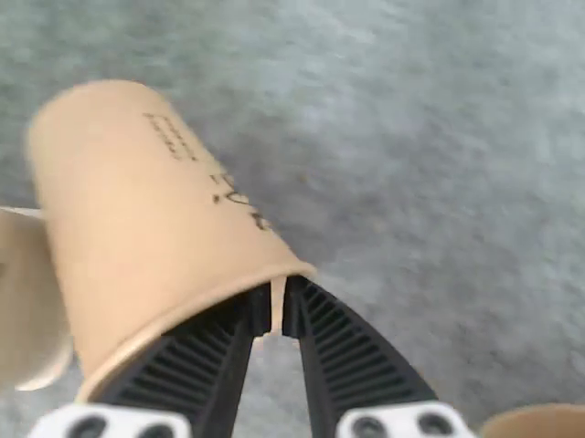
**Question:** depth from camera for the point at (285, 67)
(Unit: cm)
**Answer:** 18.4

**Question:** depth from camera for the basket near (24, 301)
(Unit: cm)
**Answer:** 13.7

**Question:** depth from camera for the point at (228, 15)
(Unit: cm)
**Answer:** 18.5

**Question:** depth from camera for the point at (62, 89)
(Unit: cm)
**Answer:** 18.2

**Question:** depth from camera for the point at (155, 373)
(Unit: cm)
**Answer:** 8.7

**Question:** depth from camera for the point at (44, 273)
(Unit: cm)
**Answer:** 14.6

